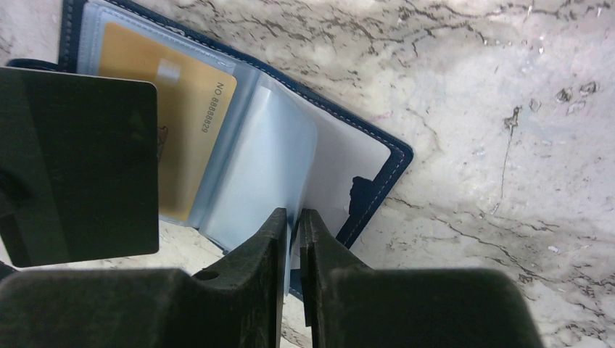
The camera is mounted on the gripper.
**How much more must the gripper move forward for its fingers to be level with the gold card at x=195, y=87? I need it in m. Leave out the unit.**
0.040

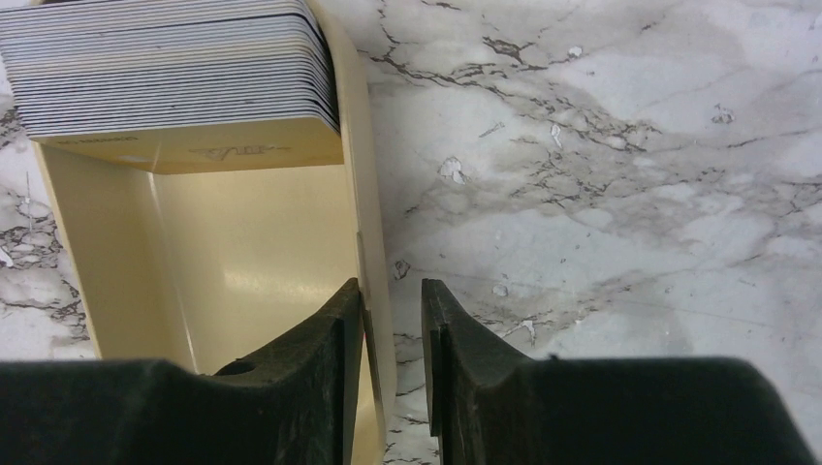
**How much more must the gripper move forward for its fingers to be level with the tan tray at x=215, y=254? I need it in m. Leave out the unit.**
0.026

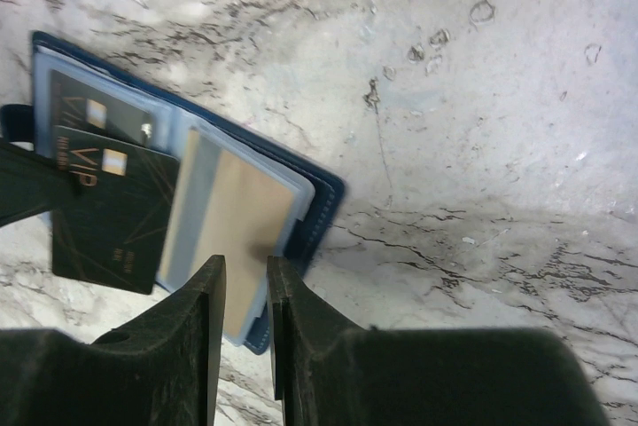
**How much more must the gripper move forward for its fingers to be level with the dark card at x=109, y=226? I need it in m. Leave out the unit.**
0.031

